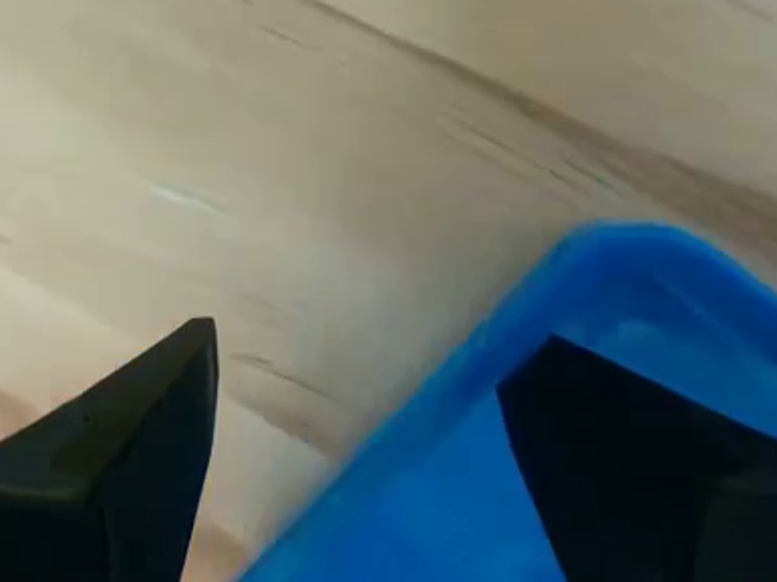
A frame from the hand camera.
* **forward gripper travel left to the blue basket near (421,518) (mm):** 20
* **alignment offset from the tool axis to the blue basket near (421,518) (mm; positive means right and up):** [17, -58]
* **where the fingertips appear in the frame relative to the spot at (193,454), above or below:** above
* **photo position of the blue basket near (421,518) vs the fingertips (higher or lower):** lower
